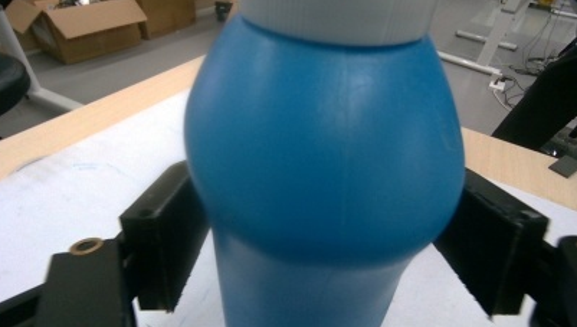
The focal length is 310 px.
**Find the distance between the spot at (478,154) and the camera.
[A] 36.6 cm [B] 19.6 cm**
A

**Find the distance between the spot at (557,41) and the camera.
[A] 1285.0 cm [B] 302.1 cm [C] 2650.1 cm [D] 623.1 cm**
B

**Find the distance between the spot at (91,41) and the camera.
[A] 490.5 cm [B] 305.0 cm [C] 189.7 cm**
C

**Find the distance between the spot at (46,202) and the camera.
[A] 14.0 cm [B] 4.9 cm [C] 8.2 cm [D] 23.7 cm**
D

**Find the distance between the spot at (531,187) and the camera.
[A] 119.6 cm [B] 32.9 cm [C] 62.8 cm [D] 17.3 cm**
B

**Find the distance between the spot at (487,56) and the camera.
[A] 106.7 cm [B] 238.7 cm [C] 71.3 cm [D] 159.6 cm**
B

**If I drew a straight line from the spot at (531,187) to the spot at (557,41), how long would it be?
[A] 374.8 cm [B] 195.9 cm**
A

